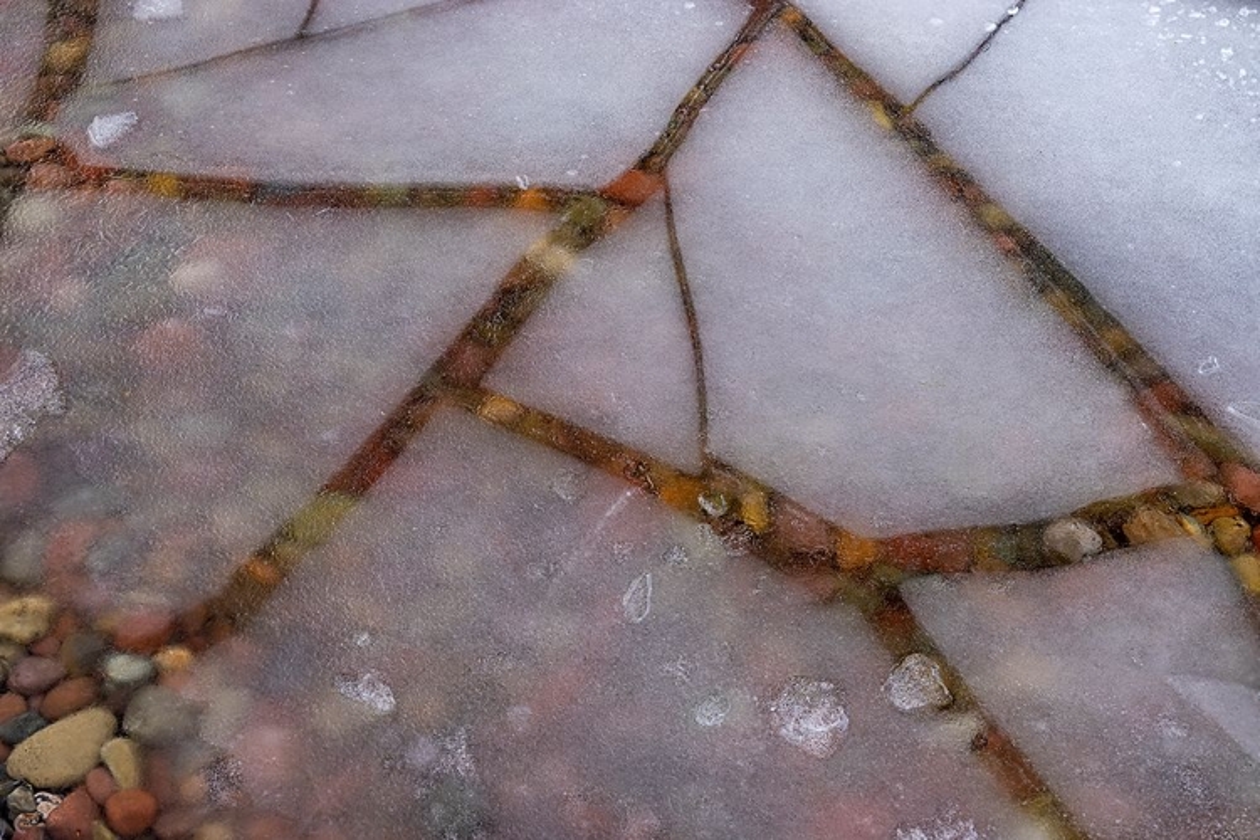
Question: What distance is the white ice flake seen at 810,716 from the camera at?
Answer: 117 cm from the camera.

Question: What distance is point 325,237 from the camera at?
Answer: 139 cm from the camera.

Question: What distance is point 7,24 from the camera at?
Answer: 156 cm from the camera.

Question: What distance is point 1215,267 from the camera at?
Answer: 137 cm from the camera.

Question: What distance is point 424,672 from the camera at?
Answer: 118 cm from the camera.

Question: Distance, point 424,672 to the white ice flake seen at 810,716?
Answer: About 26 cm, straight-line.

